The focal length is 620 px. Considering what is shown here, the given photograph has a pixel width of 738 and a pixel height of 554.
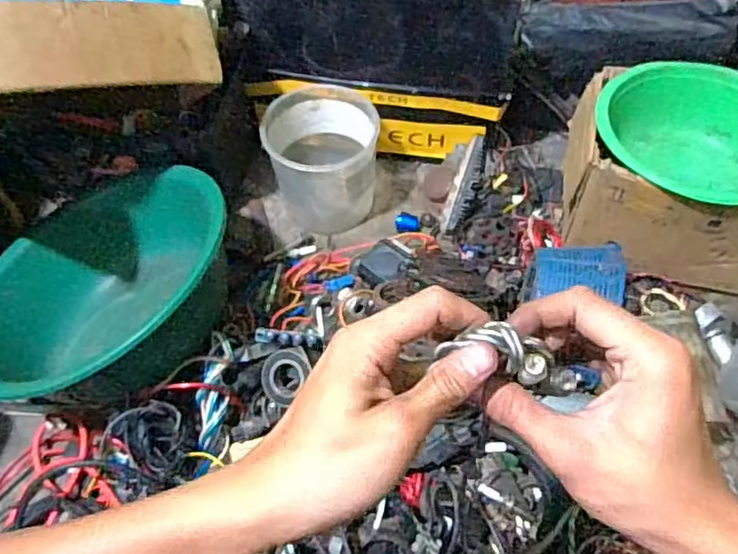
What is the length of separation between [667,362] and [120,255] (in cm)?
84.5

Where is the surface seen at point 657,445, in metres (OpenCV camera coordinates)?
(0.121, 0.070, 0.258)

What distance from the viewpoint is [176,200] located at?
89.2 centimetres

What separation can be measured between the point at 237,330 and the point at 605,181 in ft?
1.688

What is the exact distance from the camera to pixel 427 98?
956mm

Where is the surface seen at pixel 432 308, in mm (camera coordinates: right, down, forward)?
(29, 14, 283)

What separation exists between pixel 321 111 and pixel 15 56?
0.433 metres

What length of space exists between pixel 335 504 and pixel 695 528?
15.1 centimetres

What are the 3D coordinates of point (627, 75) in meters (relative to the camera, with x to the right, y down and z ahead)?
(0.367, -0.287, 0.863)

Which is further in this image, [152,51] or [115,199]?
[115,199]

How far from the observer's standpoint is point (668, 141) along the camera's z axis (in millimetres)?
911

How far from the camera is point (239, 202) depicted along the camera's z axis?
1030 millimetres

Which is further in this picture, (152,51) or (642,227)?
(642,227)

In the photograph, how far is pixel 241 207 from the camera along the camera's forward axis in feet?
3.385

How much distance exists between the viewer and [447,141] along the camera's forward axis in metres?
1.019

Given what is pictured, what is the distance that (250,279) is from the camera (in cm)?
91.2

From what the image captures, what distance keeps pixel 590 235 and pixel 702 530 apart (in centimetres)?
67.6

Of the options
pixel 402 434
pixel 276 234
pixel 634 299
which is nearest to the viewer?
pixel 402 434

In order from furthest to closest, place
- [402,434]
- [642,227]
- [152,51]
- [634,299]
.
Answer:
[634,299] → [642,227] → [152,51] → [402,434]

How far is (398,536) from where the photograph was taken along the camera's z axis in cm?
68.6

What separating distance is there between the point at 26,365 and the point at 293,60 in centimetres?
55.6

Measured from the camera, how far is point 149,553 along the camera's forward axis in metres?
0.255

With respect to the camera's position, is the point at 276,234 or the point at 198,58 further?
the point at 276,234
